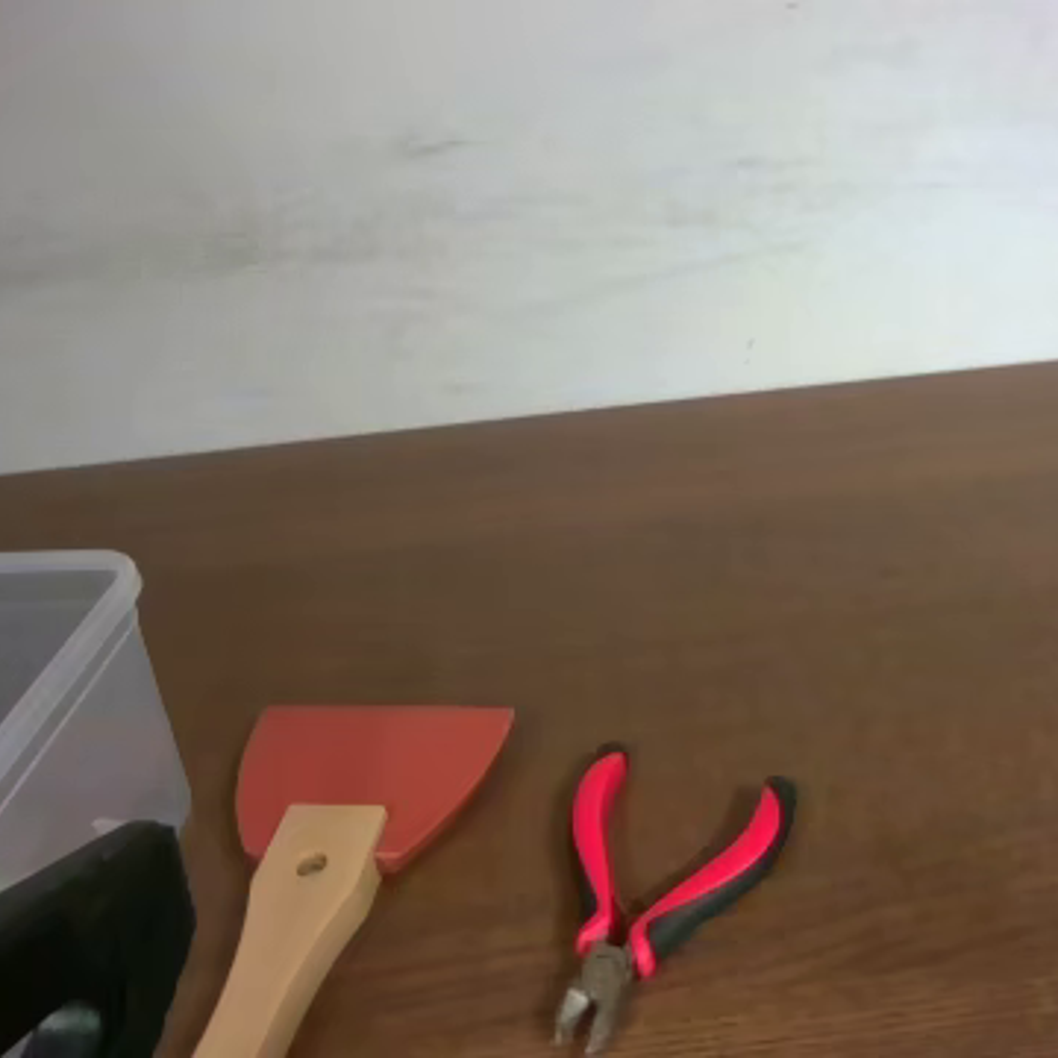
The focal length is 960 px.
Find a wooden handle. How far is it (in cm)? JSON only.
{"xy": [342, 839], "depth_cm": 30.7}
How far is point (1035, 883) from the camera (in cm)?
29.5
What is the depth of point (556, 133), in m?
0.556
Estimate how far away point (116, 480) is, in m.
0.586
